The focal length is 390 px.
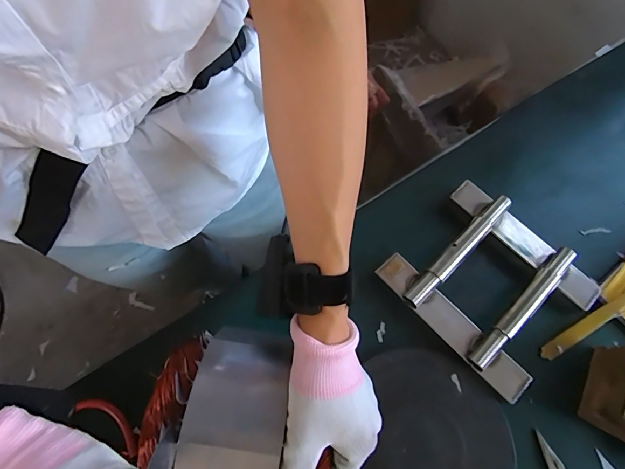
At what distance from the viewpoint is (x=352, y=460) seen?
0.911 feet

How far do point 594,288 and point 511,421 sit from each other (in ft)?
0.594

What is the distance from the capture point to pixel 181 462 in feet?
0.884

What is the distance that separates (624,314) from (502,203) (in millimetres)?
190

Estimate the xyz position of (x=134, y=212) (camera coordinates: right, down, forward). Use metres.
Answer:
(-0.154, -0.019, 0.339)

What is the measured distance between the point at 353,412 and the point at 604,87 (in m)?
0.642

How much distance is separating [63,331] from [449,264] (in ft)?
3.591

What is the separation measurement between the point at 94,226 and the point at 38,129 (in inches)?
4.75

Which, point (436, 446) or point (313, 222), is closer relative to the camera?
point (313, 222)

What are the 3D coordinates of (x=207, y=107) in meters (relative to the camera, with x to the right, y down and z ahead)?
(-0.089, -0.109, 0.334)

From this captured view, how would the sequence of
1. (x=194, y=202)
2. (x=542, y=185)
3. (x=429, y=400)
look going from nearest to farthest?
(x=194, y=202)
(x=429, y=400)
(x=542, y=185)

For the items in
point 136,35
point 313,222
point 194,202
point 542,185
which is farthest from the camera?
point 542,185

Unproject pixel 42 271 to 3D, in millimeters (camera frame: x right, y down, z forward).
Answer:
(-778, 108, 1128)

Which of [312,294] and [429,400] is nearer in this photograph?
[312,294]

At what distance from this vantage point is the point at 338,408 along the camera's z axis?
276 millimetres

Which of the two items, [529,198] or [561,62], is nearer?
[529,198]

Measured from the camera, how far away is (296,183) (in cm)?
26.7

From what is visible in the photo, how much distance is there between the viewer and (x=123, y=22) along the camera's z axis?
19.1cm

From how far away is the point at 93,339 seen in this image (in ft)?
3.606

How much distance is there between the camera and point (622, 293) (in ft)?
1.555

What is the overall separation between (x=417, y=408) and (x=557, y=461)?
152 mm

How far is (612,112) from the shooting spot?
1.916ft

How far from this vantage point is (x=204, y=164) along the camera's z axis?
34.8cm
